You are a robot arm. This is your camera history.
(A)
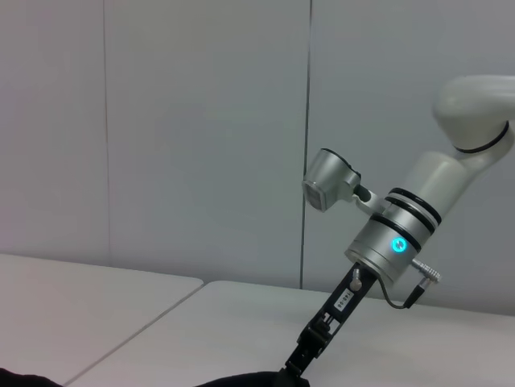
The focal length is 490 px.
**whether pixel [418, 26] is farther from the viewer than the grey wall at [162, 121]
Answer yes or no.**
No

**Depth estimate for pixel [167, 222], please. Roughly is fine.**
90 centimeters

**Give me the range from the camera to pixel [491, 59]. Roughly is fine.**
72 centimeters

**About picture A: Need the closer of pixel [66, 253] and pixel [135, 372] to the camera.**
Pixel [135, 372]

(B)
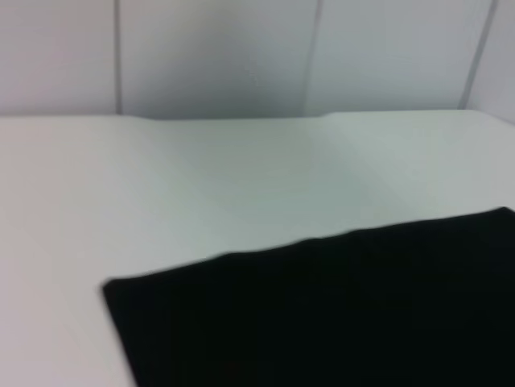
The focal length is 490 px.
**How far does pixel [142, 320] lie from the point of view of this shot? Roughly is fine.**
39 centimeters

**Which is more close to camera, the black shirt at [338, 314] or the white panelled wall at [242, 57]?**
The black shirt

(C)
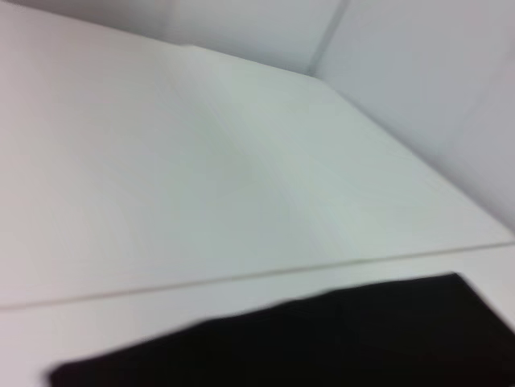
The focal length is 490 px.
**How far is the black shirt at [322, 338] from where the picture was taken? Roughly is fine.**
42 centimeters

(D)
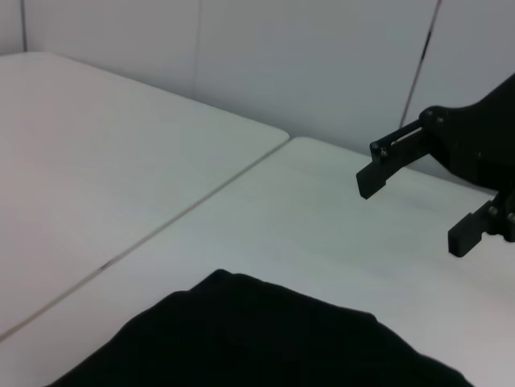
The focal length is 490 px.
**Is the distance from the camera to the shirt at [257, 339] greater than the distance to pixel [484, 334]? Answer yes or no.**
No

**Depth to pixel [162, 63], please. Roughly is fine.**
91 centimeters

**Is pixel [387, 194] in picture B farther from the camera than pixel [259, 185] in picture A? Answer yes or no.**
No

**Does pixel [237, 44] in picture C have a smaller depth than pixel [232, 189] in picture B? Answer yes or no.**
No

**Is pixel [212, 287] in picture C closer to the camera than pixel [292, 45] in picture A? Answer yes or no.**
Yes

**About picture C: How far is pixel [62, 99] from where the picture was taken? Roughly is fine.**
56 centimeters

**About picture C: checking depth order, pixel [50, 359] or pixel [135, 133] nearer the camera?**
Pixel [50, 359]

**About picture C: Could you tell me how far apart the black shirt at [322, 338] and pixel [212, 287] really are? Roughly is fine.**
10 centimeters

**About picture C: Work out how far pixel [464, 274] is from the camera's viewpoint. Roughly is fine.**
65 centimeters

